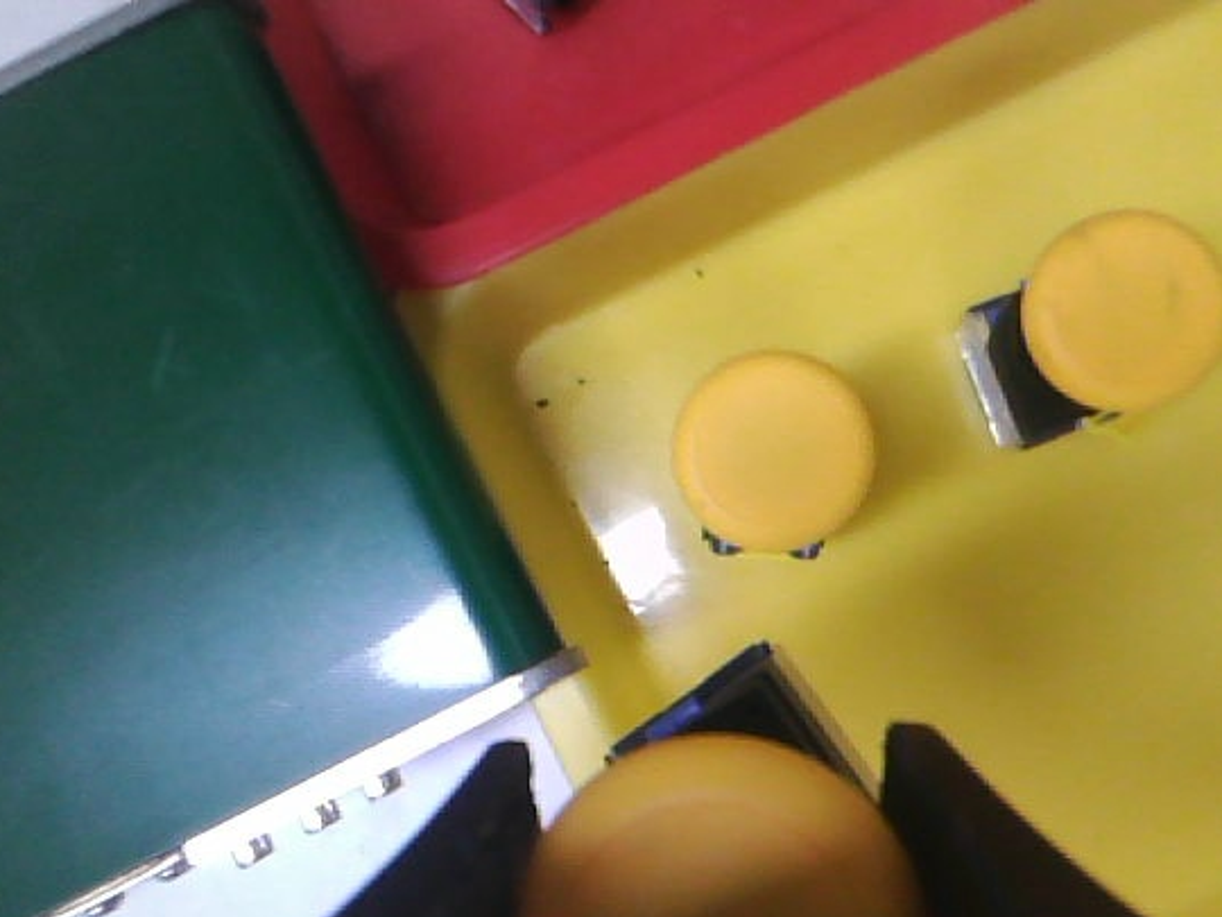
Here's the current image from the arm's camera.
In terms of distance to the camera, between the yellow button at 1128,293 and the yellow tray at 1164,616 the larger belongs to the yellow tray.
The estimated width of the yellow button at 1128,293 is 38 millimeters.
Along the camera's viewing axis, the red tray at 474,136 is 283 millimeters out.
